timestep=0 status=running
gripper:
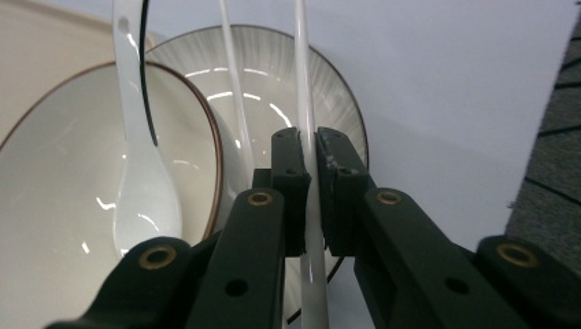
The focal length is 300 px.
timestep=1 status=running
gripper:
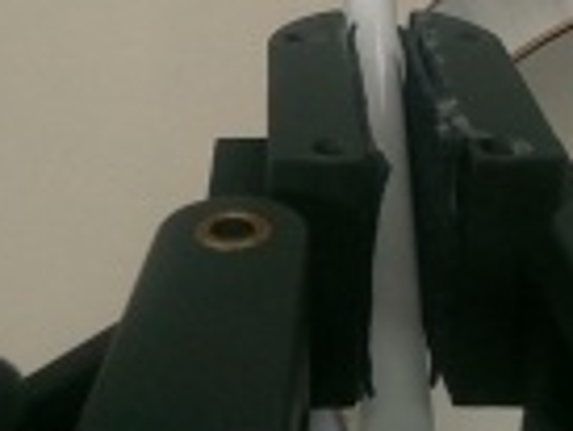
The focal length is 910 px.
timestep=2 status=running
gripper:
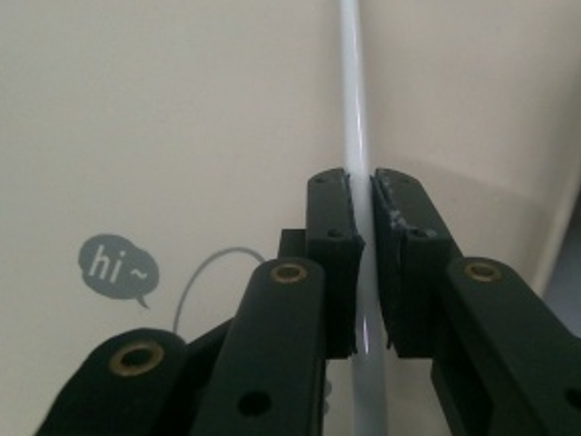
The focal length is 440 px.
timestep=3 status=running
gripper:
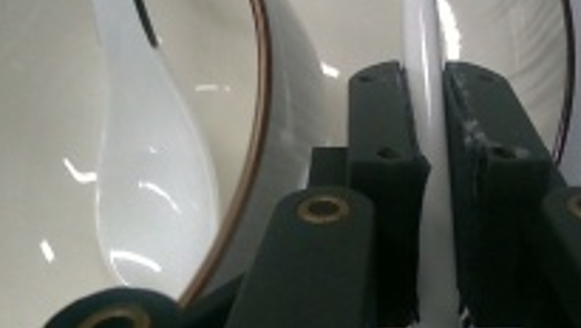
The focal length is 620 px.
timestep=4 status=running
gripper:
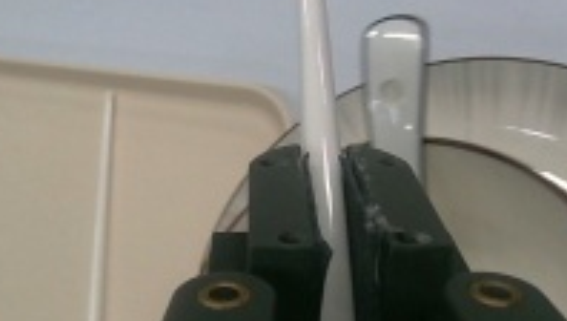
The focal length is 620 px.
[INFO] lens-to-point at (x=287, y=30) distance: 12.1 in
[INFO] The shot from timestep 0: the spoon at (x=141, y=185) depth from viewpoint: 5.8 in
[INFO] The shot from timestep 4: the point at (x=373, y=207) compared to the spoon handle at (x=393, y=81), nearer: the point at (x=373, y=207)
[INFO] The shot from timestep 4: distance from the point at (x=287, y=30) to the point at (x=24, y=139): 5.9 in
